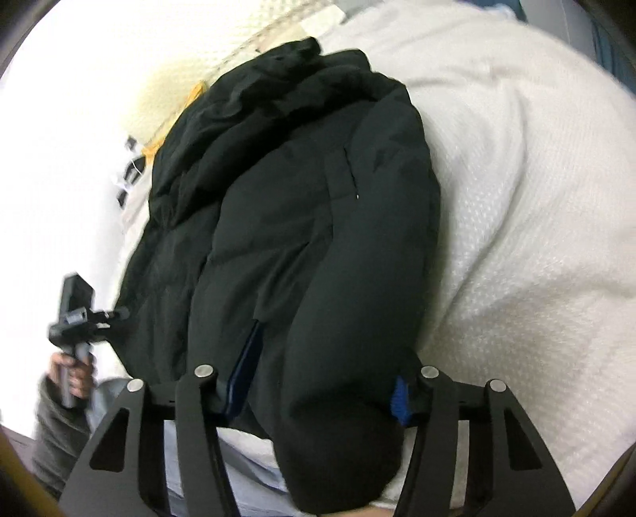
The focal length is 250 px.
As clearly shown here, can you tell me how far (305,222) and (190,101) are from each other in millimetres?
1233

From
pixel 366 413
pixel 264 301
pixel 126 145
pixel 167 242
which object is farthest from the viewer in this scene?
pixel 126 145

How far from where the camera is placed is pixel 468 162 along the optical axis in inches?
6.22

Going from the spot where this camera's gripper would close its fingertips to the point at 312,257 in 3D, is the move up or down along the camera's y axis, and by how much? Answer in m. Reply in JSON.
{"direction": "up", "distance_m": 0.040}

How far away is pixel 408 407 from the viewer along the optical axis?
64mm

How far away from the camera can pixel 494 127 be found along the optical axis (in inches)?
5.95

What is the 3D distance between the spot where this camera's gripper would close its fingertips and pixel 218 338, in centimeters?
9.7

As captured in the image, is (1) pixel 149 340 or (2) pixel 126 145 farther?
(2) pixel 126 145

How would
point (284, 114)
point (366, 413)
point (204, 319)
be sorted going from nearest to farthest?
point (366, 413) < point (204, 319) < point (284, 114)

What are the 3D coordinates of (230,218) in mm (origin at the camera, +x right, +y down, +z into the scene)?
(-90, -45, 245)

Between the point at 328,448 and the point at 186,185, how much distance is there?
0.335 metres

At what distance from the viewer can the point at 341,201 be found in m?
0.178

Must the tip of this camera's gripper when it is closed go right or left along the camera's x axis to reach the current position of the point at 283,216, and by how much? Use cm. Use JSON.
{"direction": "left", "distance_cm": 2.8}

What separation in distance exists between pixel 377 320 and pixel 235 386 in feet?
0.203

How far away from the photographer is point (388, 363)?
0.295 ft

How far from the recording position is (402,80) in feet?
0.796

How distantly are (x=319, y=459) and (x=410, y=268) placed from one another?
92 mm

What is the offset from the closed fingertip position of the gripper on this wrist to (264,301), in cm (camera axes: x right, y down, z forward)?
(-3.8, -0.8, 4.2)

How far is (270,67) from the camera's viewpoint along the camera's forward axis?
0.701 ft

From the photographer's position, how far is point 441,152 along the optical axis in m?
0.175

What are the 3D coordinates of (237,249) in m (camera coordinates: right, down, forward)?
(-0.071, -0.011, 0.216)

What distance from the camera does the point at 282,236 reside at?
0.192 meters

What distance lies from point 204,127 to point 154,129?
1.338 m

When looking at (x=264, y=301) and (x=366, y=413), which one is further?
(x=264, y=301)

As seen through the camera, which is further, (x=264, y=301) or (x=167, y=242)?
(x=167, y=242)

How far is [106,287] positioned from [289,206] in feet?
5.346

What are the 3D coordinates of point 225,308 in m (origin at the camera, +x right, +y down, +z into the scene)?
(-0.073, 0.037, 0.189)
